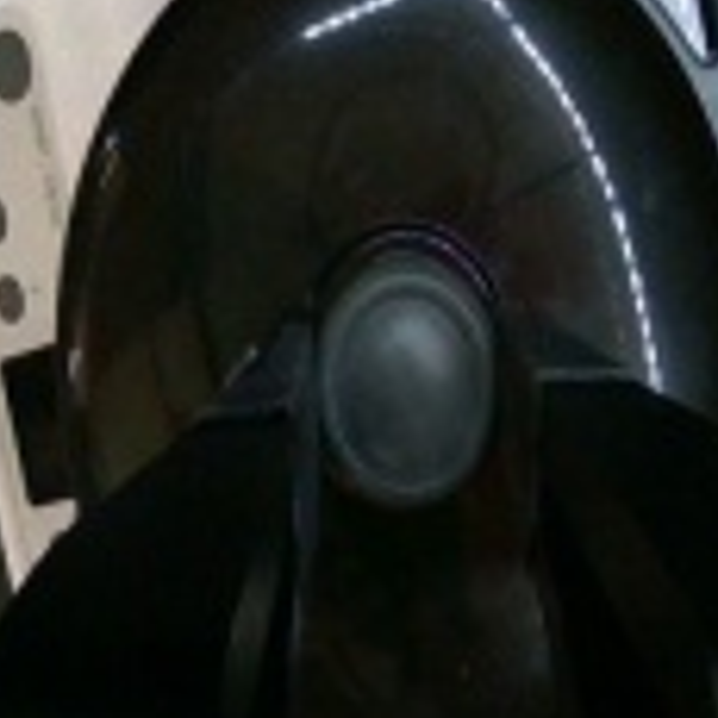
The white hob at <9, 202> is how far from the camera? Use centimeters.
23.5
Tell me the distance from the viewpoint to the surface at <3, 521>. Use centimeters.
24.4
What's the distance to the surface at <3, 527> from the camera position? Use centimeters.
24.4
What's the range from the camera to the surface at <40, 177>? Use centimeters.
23.4
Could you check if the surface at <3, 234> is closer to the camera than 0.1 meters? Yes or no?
no
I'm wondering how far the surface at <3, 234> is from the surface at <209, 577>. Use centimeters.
17.3
